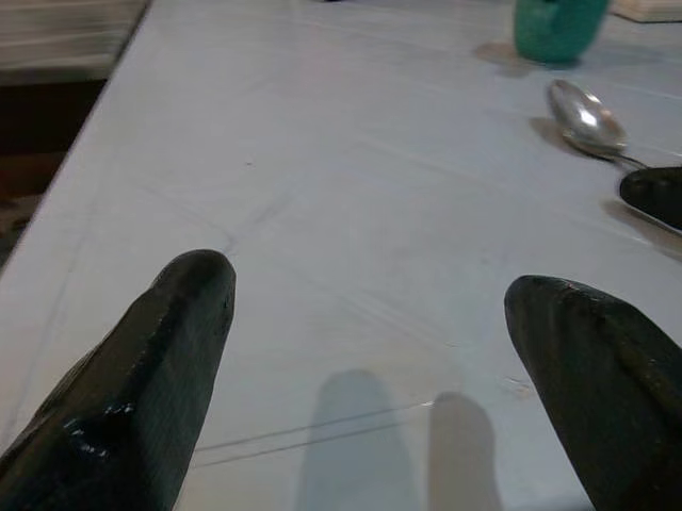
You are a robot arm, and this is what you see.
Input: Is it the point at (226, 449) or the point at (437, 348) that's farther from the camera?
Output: point at (437, 348)
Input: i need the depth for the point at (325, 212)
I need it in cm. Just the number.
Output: 20.5
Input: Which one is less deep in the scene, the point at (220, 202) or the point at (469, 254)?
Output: point at (469, 254)
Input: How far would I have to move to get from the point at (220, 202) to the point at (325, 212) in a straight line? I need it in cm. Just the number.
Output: 5.3
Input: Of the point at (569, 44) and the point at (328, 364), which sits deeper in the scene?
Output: point at (569, 44)
